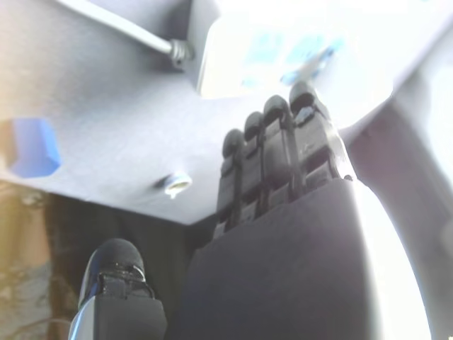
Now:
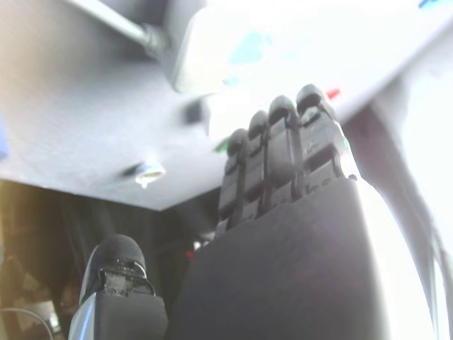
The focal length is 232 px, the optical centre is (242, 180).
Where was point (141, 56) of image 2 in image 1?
[165, 71]
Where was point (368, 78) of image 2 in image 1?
[384, 75]
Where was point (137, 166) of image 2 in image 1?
[166, 178]
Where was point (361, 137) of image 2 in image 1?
[385, 136]
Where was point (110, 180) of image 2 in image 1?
[143, 192]
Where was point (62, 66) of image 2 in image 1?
[101, 85]
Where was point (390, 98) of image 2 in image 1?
[410, 93]
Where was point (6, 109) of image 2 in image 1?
[56, 126]
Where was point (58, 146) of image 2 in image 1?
[98, 160]
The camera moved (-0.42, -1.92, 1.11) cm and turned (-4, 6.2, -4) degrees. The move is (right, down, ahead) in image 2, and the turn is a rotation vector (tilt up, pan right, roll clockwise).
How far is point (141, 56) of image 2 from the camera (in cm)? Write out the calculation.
In image 1: (165, 71)
Lens distortion: small
With the camera's turn undone = (165, 71) rotated by (4, -6.2, 4) degrees = (142, 39)
Parallax in y = 39 - 56 = -17 px
Pixels from centre = 39 - 180 = -141 px
Depth = (focal length * move down - pixels from centre * move ahead) / parallax = (232 * (-1.92) - (-141) * 1.11) / (-17) = (-445.44 - (-156.51)) / (-17) = -288.93 / (-17) = 17.0 cm
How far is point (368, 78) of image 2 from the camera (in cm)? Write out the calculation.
In image 1: (384, 75)
Lens distortion: small
With the camera's turn undone = (384, 75) rotated by (4, -6.2, 4) degrees = (363, 71)
Parallax in y = 71 - 78 = -7 px, too small to triangulate
Depth: about 44.4 cm
